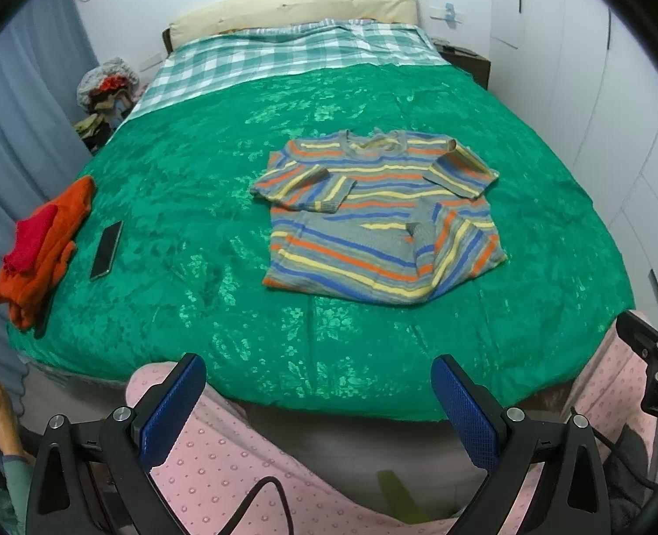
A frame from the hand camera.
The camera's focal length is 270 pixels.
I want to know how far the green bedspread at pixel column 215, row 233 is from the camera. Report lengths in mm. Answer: 424 mm
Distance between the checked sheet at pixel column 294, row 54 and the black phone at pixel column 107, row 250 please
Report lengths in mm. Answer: 1330 mm
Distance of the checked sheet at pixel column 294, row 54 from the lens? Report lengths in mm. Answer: 1108 mm
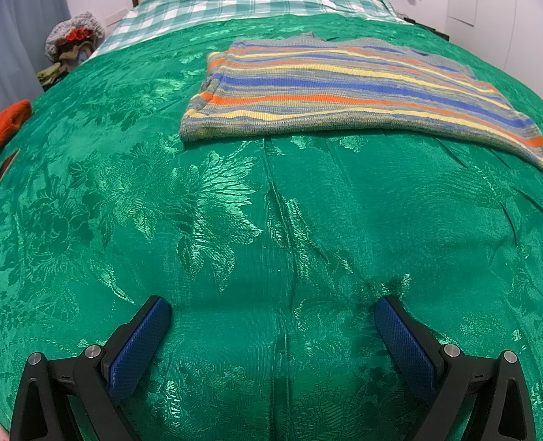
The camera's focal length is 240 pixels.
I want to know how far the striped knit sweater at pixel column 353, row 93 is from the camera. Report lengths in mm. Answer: 170 mm
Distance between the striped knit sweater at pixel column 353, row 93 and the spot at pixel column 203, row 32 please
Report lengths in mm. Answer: 596 mm
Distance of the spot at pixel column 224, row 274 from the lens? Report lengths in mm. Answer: 97 mm
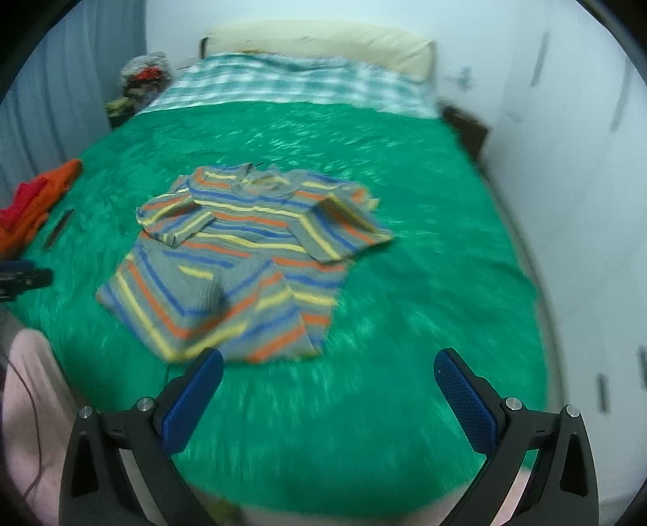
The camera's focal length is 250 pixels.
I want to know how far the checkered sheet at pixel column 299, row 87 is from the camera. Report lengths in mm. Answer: 1077 mm
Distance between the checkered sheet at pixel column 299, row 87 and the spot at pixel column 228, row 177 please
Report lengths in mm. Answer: 1051 mm
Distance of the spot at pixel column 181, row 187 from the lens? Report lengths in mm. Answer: 429 mm
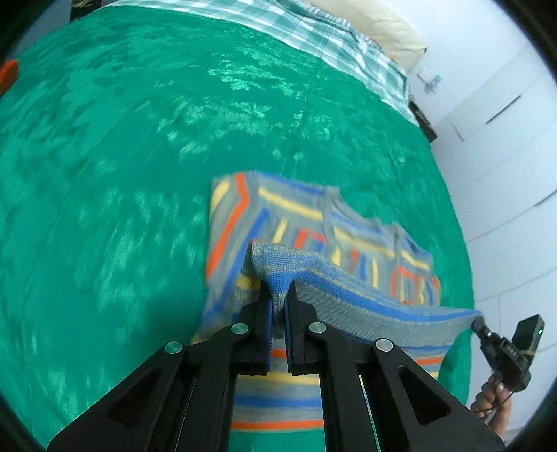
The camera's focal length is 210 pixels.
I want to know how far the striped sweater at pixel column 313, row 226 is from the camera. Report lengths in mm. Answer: 250 mm
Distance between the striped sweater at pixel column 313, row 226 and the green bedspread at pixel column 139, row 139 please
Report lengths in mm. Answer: 236 mm
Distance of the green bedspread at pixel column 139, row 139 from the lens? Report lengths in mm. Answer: 201 mm
